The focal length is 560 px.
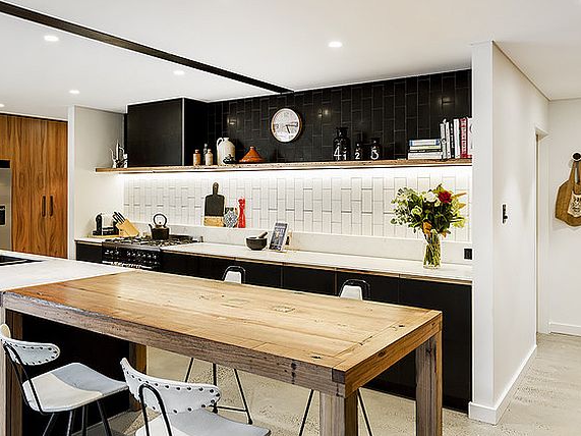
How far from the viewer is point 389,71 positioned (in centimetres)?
458

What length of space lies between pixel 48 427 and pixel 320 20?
249 cm

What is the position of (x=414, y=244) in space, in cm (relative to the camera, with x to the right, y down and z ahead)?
(102, 22, 490)

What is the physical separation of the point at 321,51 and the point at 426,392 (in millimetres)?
2354

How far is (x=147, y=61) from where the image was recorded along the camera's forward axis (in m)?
4.06

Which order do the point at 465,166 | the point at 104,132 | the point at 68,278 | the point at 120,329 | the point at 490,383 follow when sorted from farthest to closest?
1. the point at 104,132
2. the point at 465,166
3. the point at 490,383
4. the point at 68,278
5. the point at 120,329

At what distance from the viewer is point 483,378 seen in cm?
381

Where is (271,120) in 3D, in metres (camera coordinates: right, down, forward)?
(-0.21, -0.97, 5.62)

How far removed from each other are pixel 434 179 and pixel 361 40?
1673 mm

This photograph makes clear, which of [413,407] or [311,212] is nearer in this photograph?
[413,407]

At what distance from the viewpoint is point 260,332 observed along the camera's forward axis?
212 centimetres

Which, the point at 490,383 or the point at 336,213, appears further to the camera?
the point at 336,213

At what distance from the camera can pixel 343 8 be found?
9.78 ft

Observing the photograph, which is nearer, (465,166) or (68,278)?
(68,278)

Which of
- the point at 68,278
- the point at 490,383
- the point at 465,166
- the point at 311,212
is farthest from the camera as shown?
the point at 311,212

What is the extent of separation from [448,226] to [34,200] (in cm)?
533

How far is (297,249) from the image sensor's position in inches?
215

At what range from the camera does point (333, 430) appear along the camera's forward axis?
6.13 ft

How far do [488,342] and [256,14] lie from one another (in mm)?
2487

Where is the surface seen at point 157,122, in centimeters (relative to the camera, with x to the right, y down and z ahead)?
(-146, -104, 596)

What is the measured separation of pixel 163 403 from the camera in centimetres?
181

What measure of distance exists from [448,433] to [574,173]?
346cm

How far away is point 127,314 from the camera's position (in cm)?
230
